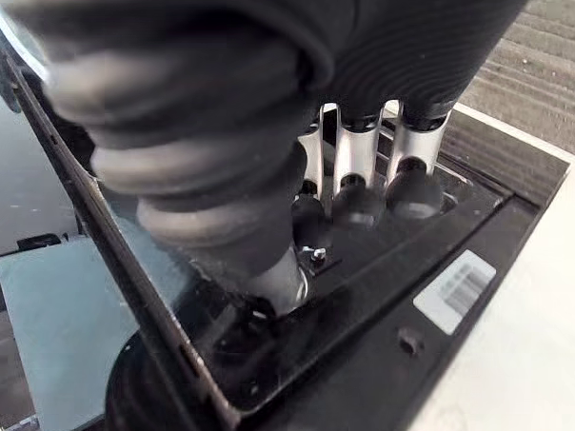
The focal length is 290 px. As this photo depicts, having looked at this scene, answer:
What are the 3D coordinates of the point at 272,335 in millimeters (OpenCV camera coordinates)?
(-6, 51, 120)

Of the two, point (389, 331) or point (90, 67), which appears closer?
point (90, 67)

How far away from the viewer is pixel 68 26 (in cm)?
4.2

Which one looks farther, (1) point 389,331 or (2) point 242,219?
(1) point 389,331

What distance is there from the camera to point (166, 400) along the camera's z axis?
3.15 inches

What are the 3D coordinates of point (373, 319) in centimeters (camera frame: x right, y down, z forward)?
(3.6, 4.4, 12.2)

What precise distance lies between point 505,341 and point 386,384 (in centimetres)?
5.4

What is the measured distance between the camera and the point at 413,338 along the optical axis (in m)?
0.115

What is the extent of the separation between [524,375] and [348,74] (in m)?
0.122

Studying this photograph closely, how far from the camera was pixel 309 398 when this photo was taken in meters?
0.103

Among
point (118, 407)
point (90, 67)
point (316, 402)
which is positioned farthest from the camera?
point (316, 402)

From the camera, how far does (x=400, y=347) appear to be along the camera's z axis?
0.374 ft

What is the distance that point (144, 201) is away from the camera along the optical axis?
0.067 meters

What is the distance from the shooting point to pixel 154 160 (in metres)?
0.055

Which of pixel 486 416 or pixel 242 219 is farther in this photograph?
pixel 486 416

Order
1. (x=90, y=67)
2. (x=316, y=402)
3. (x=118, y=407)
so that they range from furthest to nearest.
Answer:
(x=316, y=402), (x=118, y=407), (x=90, y=67)

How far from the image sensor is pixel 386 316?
12.2 centimetres

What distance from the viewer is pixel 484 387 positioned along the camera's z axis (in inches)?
4.15

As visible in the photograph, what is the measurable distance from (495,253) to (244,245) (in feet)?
0.478

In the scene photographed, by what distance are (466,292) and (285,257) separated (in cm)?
9.5

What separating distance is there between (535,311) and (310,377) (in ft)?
0.328

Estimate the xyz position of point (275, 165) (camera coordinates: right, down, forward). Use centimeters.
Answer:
(-0.3, -1.1, 6.4)

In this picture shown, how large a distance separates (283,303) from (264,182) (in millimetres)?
54
